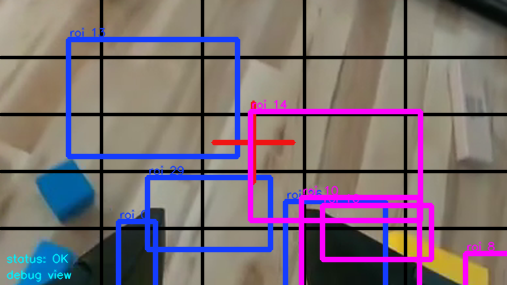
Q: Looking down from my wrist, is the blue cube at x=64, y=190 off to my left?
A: Yes.
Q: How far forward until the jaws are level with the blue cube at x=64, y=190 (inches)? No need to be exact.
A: 7
